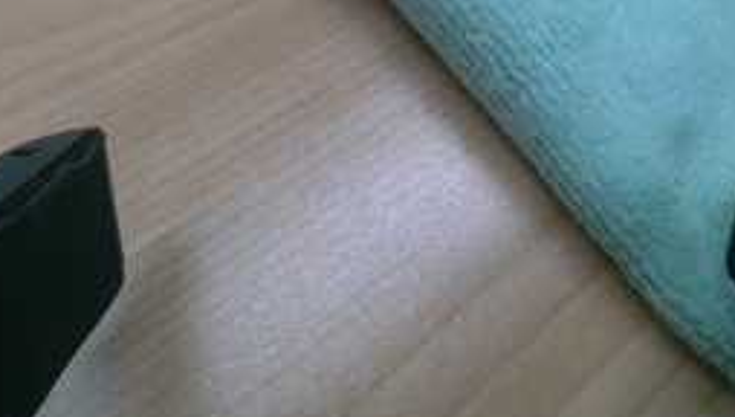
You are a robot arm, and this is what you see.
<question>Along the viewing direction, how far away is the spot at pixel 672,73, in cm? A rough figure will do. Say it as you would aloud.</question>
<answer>Ten centimetres</answer>
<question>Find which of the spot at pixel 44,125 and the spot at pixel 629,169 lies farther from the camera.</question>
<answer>The spot at pixel 44,125</answer>
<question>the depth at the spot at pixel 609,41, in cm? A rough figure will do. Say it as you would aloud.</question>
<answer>Ten centimetres</answer>
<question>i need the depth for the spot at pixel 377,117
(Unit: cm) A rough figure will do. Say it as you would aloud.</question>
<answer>Twelve centimetres</answer>
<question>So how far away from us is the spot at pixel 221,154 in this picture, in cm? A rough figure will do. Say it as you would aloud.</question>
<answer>Twelve centimetres</answer>
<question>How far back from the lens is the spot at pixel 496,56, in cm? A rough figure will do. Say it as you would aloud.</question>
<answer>Ten centimetres</answer>
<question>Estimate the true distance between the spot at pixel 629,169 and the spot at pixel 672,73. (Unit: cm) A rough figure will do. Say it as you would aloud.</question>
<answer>Two centimetres</answer>
